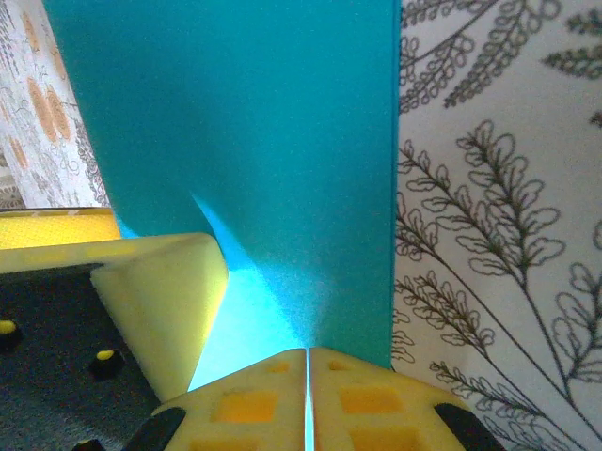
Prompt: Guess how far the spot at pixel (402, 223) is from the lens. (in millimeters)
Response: Around 60 millimeters.

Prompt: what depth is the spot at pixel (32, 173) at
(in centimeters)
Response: Somewhere near 35.9 centimeters.

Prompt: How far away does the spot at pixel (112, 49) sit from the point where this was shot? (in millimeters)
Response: The depth is 87 millimeters.

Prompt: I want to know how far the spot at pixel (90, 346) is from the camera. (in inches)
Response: I'd say 2.6 inches.

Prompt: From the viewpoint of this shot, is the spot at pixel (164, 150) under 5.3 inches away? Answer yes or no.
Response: Yes

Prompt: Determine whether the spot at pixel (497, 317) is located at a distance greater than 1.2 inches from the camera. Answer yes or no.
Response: Yes

